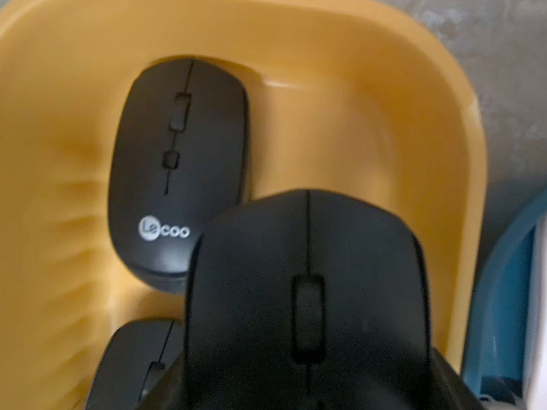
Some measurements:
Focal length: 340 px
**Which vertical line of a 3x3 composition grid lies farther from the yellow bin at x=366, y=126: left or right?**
left

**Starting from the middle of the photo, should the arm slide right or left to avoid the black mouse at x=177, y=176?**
right

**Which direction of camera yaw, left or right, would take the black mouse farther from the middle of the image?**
right

